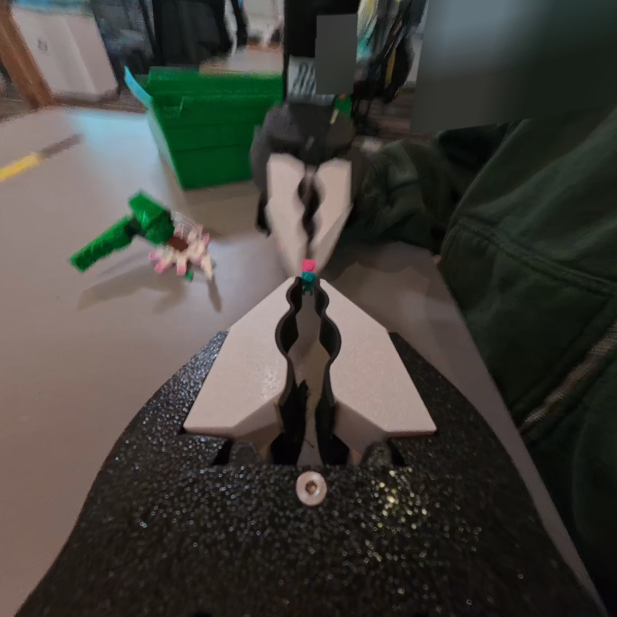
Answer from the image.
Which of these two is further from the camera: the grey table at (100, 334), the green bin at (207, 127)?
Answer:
the green bin
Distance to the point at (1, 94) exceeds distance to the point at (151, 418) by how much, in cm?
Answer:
297.0 centimeters
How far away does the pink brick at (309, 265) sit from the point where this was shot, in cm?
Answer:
14.8 centimeters
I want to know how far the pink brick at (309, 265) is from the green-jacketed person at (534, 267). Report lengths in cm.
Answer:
15.3 centimeters
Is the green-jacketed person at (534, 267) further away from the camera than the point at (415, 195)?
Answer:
no
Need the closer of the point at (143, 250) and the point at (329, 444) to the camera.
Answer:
the point at (329, 444)
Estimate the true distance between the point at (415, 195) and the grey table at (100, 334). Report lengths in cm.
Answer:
31.2 centimeters
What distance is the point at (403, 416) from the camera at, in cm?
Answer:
6.7 centimeters
